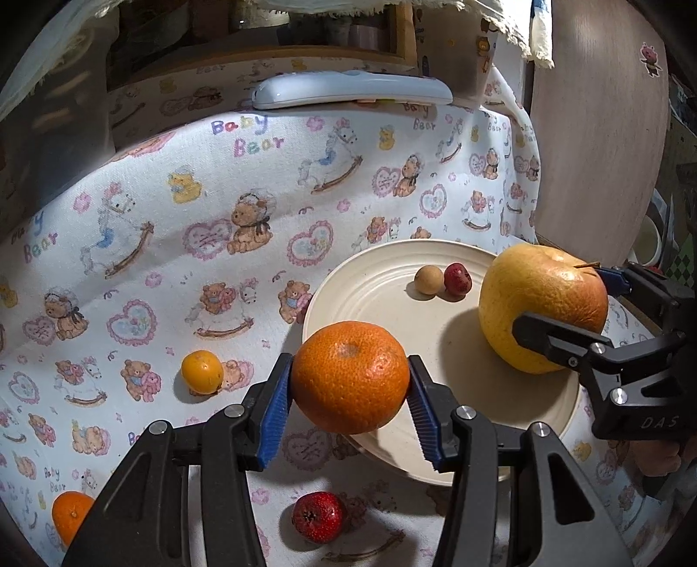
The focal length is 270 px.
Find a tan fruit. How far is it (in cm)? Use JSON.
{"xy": [428, 279], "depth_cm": 20.1}
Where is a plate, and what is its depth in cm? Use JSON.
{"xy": [370, 284], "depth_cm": 20.9}
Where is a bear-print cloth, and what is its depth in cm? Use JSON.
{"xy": [218, 195], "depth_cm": 12.0}
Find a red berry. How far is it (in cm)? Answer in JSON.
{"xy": [319, 517], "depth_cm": 8.5}
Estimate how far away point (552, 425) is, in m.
0.11
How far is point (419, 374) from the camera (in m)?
0.10
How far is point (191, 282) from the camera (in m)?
0.14
